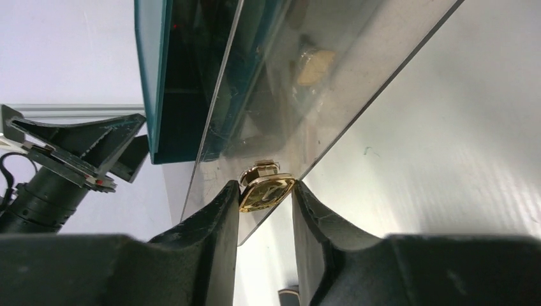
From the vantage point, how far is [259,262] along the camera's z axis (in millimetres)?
481

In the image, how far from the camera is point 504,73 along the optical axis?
15.5 centimetres

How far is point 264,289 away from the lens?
468 mm

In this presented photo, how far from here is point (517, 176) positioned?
0.154 m

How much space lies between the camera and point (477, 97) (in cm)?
16.8

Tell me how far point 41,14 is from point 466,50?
0.600 meters

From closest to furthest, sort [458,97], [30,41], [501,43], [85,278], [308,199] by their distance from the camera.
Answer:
[85,278] < [308,199] < [501,43] < [458,97] < [30,41]

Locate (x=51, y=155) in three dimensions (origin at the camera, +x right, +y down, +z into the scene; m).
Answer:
(-0.245, 0.001, 0.309)

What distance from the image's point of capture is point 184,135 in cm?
32.0

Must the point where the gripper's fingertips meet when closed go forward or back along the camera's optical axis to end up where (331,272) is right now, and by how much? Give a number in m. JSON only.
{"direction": "back", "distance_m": 0.100}

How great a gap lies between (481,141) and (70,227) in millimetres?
786

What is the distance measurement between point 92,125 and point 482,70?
358mm

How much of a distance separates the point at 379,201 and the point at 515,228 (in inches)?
3.74

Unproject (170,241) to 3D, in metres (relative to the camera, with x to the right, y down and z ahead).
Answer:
(-0.025, 0.022, 0.069)

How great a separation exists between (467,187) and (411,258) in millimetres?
184

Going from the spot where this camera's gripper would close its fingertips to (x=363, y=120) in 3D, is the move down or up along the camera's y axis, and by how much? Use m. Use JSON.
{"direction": "up", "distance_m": 0.047}

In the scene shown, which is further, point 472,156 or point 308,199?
point 472,156

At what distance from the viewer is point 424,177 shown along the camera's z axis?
202 mm

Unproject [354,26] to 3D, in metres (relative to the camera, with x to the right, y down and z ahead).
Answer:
(0.070, -0.105, 0.225)

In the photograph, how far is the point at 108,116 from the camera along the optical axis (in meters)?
0.755

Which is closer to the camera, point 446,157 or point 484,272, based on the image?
point 484,272

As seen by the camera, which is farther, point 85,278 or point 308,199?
point 308,199

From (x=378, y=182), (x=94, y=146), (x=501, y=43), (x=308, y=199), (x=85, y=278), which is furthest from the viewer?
(x=94, y=146)

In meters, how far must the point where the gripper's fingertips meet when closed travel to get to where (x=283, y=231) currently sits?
0.265

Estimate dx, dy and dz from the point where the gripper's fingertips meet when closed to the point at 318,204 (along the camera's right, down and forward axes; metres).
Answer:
(0.020, 0.002, -0.045)

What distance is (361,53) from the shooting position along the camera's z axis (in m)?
0.233

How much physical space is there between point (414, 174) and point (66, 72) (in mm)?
701
